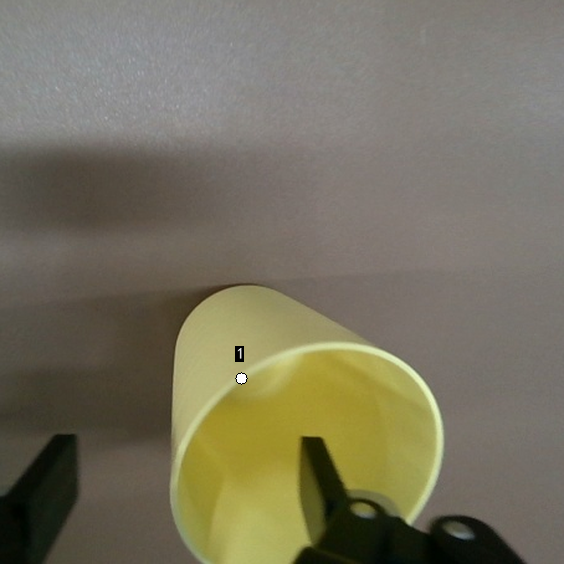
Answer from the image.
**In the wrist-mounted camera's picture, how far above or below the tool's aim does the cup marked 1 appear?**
3.9 centimeters up

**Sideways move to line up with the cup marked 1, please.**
1.6 centimeters to the right

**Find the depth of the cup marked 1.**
12.0 centimeters

